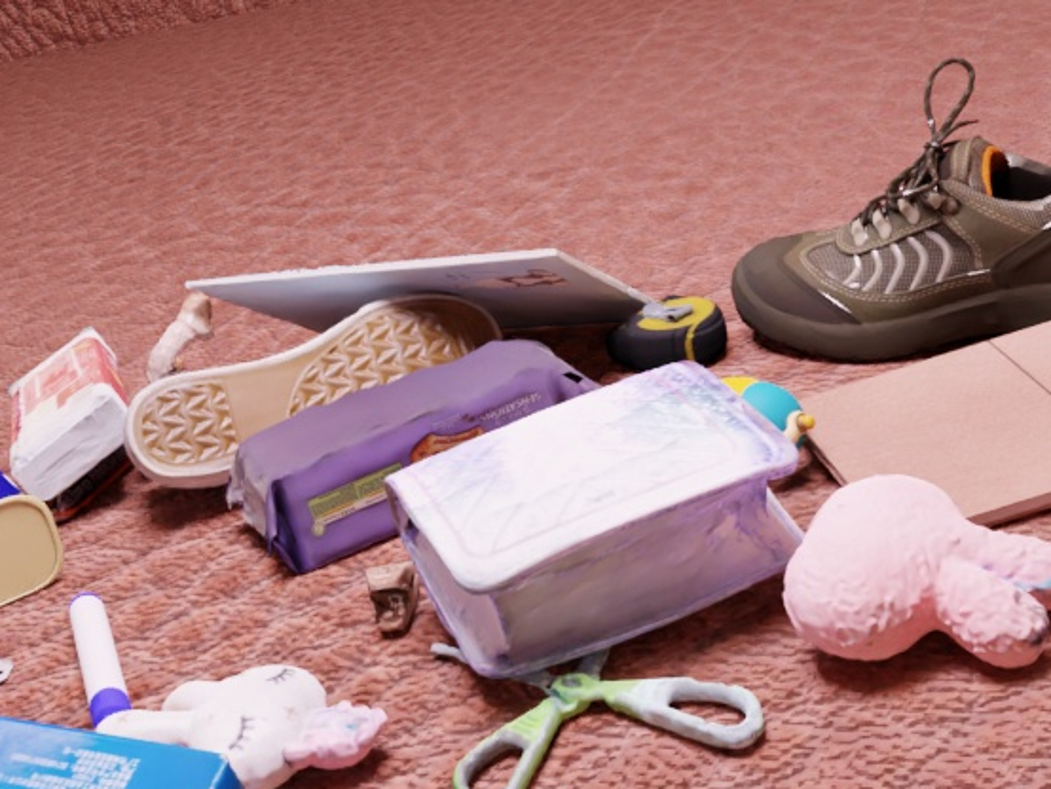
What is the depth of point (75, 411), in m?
1.10
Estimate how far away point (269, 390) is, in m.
0.99
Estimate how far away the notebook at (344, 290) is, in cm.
108.6
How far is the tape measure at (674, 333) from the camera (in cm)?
102.6
